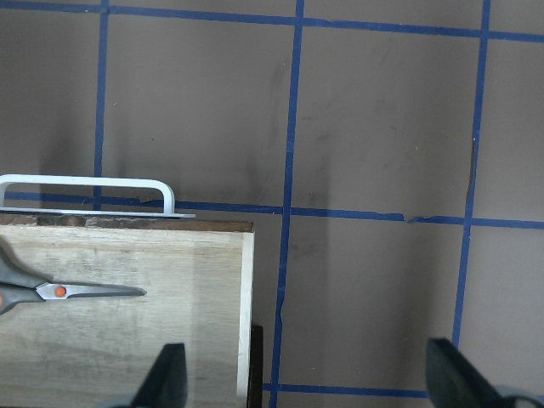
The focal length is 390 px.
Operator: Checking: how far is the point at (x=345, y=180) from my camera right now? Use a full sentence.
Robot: In camera coordinates, the point at (x=345, y=180) has a depth of 20in.
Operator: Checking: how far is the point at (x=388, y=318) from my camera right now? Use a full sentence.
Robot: In camera coordinates, the point at (x=388, y=318) has a depth of 21in.
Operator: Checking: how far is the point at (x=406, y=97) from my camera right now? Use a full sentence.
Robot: In camera coordinates, the point at (x=406, y=97) has a depth of 20in.
